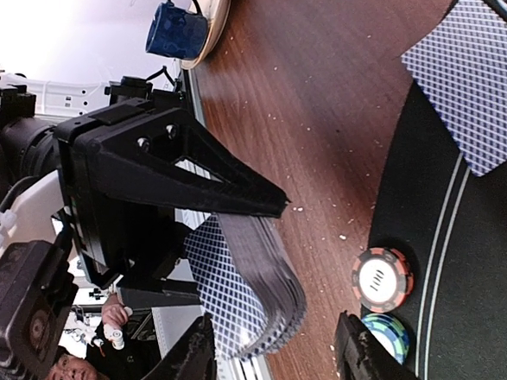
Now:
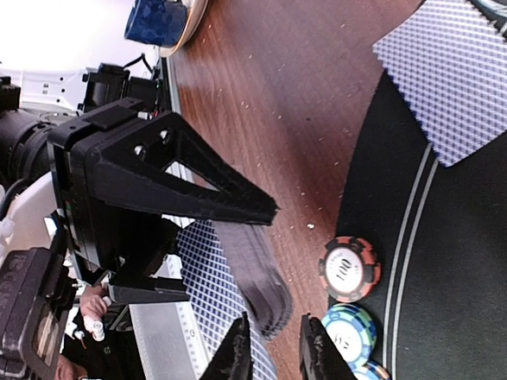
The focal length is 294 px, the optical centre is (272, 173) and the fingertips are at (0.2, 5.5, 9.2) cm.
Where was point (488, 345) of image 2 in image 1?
out of view
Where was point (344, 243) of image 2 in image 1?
[377, 254]
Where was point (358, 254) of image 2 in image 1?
[392, 264]
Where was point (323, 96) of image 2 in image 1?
[352, 107]
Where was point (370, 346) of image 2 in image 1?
[403, 355]
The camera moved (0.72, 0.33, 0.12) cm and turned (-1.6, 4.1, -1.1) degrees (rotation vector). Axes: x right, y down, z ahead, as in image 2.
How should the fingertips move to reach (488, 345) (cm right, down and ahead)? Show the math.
In image 1: out of view, so can't triangulate
Depth ~ 9.6 cm
Right of the camera ~ 10.3 cm
Down from the camera ~ 8.2 cm
From the fingertips = (right, down, depth) - fingertips = (10.3, 8.2, 9.6) - (0.2, 5.5, 9.2) = (10.1, 2.7, 0.4) cm
Would the fingertips close on that exact spot? no
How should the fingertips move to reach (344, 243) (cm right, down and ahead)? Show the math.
In image 1: (377, 254)
Lens distortion: small
Corrected for the turn = (377, 254) rotated by (1.6, -4.1, 1.1) degrees = (352, 245)
Shift in x = 352 - 344 = 8 px, too small to triangulate
Depth ~ 16.2 cm
Right of the camera ~ 4.1 cm
Down from the camera ~ 4.0 cm
From the fingertips = (right, down, depth) - fingertips = (4.1, 4.0, 16.2) - (0.2, 5.5, 9.2) = (3.9, -1.5, 7.0) cm
Would the fingertips close on that exact spot? no
